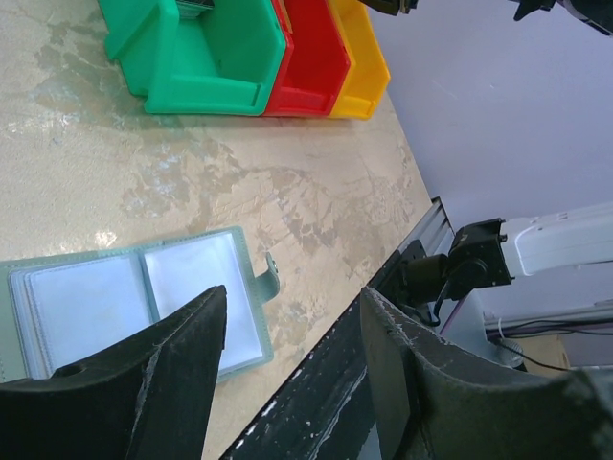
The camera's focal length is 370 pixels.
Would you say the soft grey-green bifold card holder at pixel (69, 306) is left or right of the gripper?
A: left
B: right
A
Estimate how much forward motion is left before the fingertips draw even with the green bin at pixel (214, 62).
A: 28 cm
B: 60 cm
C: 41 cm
A
